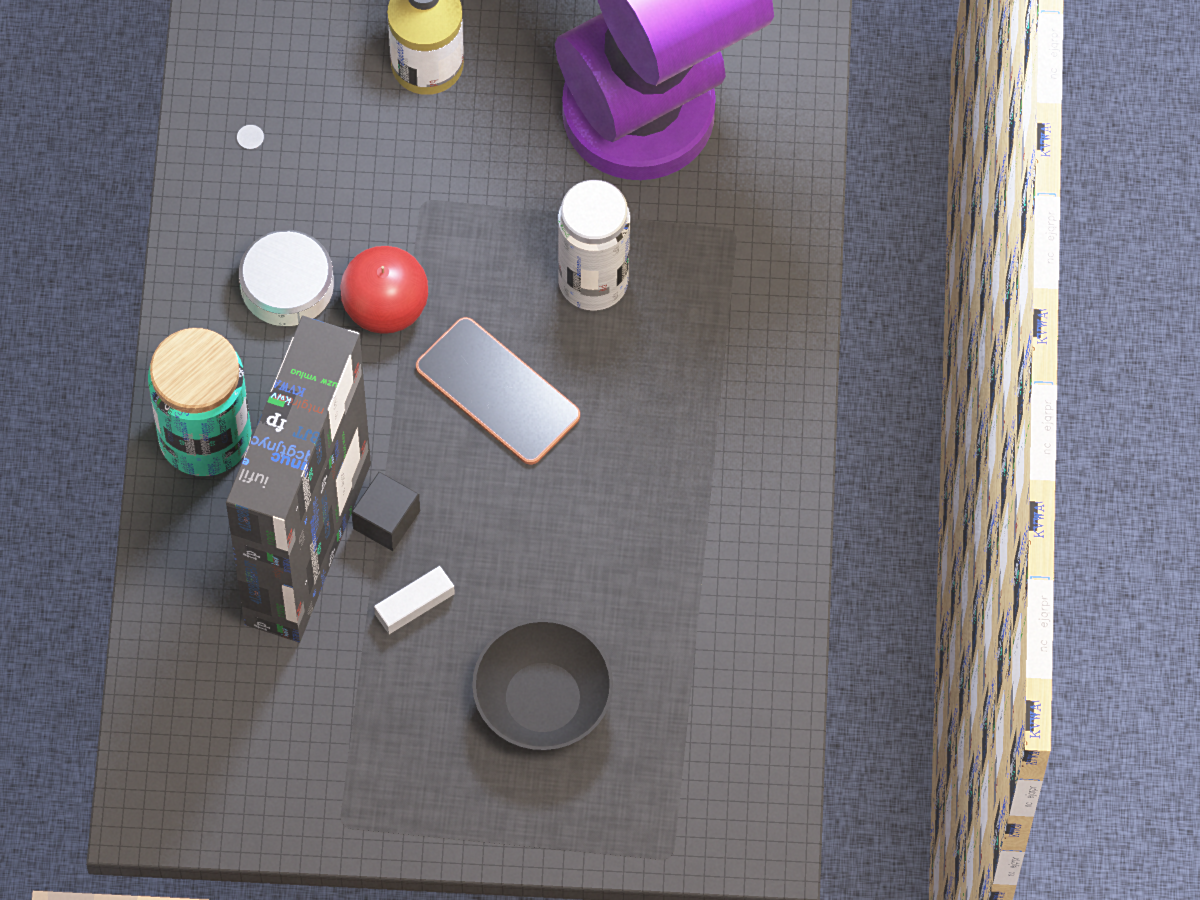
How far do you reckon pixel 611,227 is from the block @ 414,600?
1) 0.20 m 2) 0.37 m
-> 2
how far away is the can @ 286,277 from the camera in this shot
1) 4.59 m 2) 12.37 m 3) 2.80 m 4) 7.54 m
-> 1
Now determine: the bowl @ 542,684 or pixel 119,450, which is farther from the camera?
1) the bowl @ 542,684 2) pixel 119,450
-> 2
